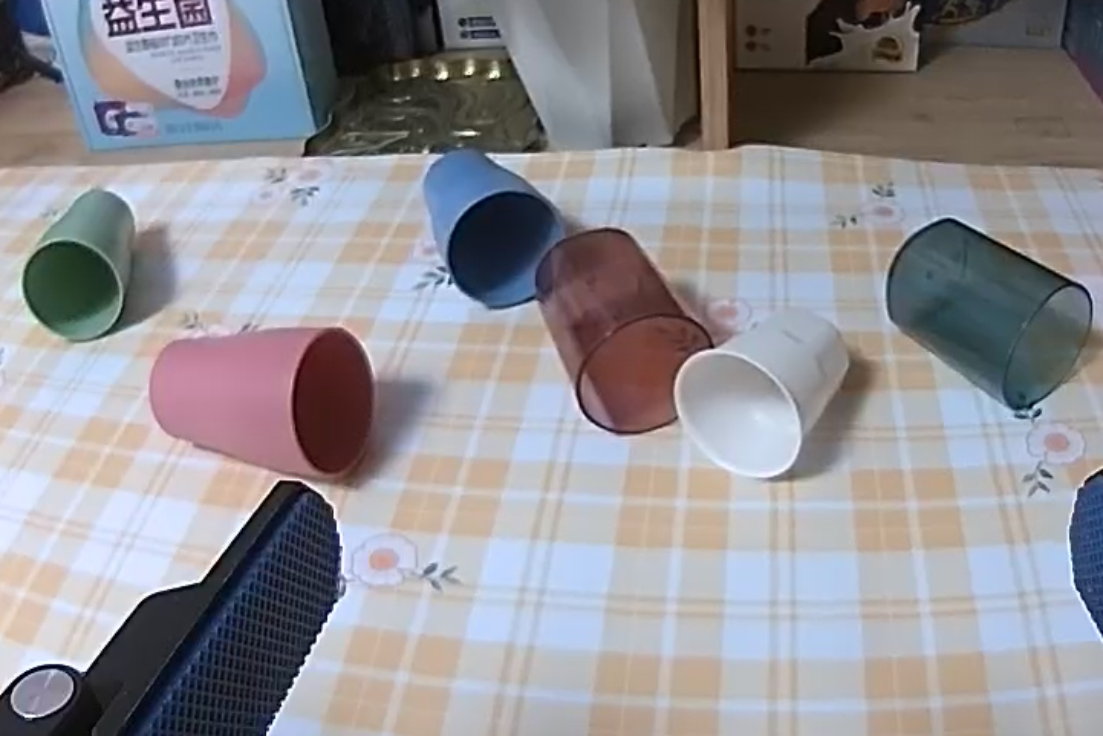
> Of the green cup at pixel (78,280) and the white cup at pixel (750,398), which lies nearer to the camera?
The white cup
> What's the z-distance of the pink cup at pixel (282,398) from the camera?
15.3 inches
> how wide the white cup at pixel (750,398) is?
2.3 inches
